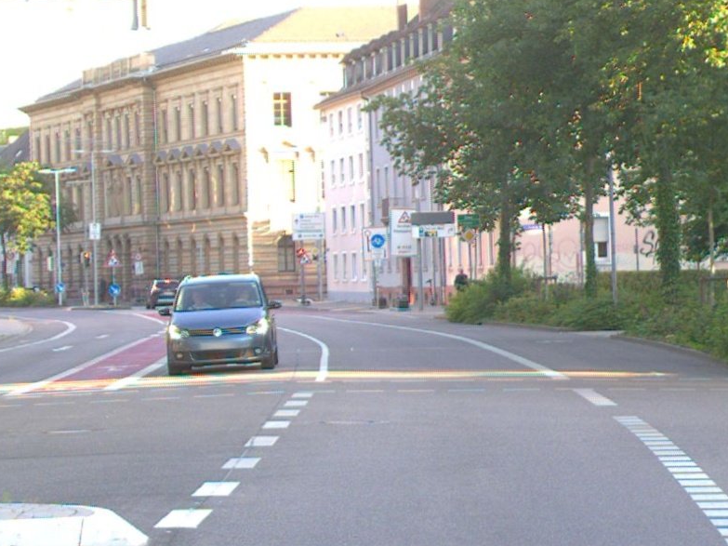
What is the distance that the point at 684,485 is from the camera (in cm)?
2266

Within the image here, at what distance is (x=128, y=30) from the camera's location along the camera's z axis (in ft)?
144

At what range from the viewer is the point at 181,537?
18604 millimetres

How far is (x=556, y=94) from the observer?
7210cm
